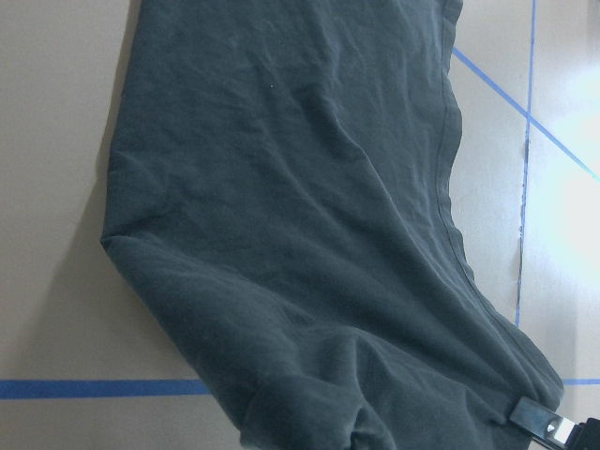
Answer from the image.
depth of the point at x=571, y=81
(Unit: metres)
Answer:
0.805
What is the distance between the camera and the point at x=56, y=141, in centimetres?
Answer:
24.6
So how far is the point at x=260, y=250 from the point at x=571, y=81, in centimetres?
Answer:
77.9
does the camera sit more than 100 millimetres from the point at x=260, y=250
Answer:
Yes.
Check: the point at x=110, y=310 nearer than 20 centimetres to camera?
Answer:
No.
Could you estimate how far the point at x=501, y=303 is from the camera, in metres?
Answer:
0.586
